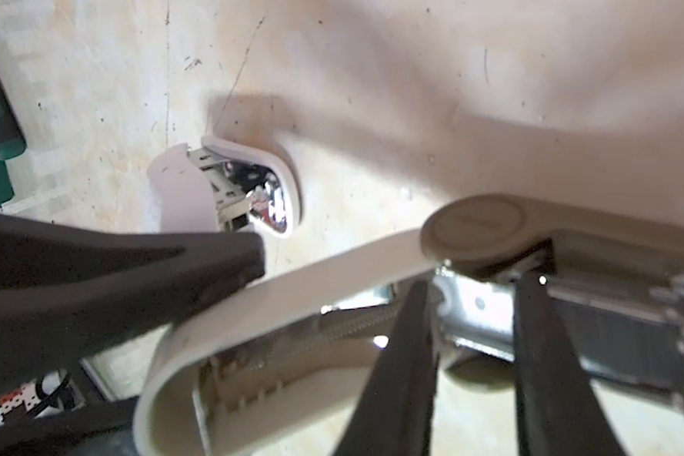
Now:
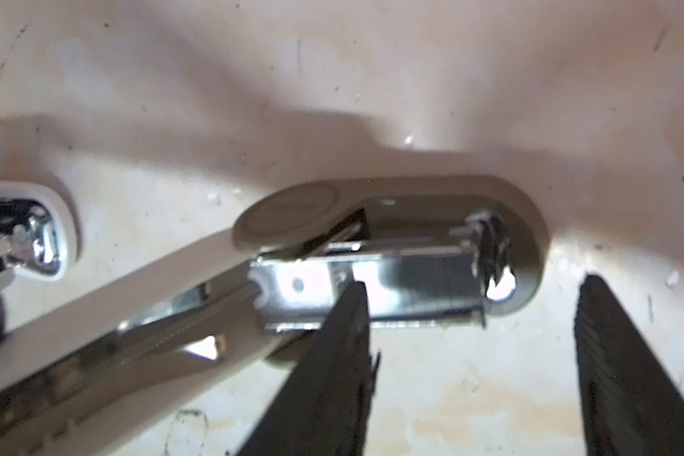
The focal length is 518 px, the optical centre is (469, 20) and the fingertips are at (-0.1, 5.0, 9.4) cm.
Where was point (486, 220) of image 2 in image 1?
out of view
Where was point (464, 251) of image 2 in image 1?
[668, 322]
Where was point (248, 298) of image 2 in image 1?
[431, 303]
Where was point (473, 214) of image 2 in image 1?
[680, 276]
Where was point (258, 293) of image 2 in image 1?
[441, 301]
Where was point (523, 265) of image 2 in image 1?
out of view
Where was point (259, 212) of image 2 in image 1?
[445, 220]
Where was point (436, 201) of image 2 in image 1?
[635, 249]
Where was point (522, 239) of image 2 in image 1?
out of view
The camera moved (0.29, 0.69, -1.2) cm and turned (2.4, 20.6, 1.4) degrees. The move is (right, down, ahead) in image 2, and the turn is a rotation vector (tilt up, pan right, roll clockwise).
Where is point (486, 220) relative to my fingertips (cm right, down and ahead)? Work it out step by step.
In image 1: out of view, so can't triangulate
Depth by eye ~ 10.7 cm
Right of the camera ~ 0.3 cm
Down from the camera ~ 3.9 cm
From the fingertips = (right, down, depth) - fingertips = (0.3, 3.9, 10.7) - (-0.1, 5.0, 9.4) = (0.4, -1.1, 1.3) cm
Would the fingertips close on that exact spot? no
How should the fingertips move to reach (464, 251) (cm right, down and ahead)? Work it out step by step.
In image 1: (668, 322)
Lens distortion: small
Corrected for the turn = (668, 322) rotated by (-2.4, -20.6, -1.4) degrees = (482, 327)
Disparity in y = 327 - 251 = 76 px
Pixels from centre = 327 - 20 = 307 px
Depth = (focal length * move down - pixels from centre * move ahead) / disparity = (518 * 0.69 - 307 * (-1.2)) / 76 = (357.42 - (-368.4)) / 76 = 725.82 / 76 = 9.6 cm
Right of the camera ~ -0.1 cm
Down from the camera ~ 4.0 cm
From the fingertips = (right, down, depth) - fingertips = (-0.1, 4.0, 9.6) - (-0.1, 5.0, 9.4) = (0.0, -1.0, 0.2) cm
Would the fingertips close on that exact spot? maybe
